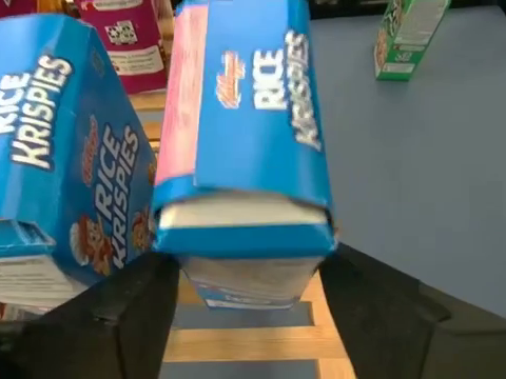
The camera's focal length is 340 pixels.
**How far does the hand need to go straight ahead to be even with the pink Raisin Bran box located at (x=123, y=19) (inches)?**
4.5 in

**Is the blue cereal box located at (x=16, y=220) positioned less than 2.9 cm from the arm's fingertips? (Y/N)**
N

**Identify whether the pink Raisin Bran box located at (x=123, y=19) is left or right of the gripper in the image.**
left

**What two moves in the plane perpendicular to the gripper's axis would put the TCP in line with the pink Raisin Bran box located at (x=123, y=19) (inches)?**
left by 2.5 in and up by 3.2 in

